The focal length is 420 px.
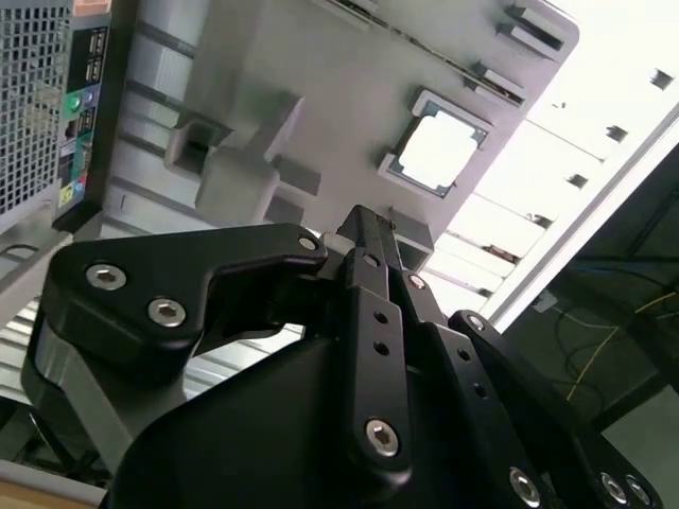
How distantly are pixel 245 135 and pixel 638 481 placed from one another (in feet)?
0.94

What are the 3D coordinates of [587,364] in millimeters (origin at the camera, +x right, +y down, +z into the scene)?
(912, 410, 1522)

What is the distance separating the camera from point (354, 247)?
0.419 ft

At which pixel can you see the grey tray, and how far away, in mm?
(319, 86), 283 mm

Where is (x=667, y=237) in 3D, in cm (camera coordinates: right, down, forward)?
(94.9, -4.4, 119.4)

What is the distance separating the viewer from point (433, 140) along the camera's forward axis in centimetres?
28.4

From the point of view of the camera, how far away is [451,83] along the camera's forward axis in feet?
0.91

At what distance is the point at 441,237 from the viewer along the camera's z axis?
0.35 metres

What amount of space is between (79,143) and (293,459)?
0.974 feet

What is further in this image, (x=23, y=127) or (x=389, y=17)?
(x=389, y=17)

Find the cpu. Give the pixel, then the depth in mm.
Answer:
[437,154], 289 mm

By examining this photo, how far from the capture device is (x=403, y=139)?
0.30m

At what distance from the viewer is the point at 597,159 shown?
30.9 centimetres

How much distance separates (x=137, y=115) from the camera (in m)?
0.30

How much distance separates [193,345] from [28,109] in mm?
223

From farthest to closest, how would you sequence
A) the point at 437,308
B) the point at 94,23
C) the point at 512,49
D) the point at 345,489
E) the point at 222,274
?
1. the point at 512,49
2. the point at 94,23
3. the point at 437,308
4. the point at 222,274
5. the point at 345,489

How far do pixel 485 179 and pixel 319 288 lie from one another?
24.6cm

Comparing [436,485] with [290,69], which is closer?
[436,485]

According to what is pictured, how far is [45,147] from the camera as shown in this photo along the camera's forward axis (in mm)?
247
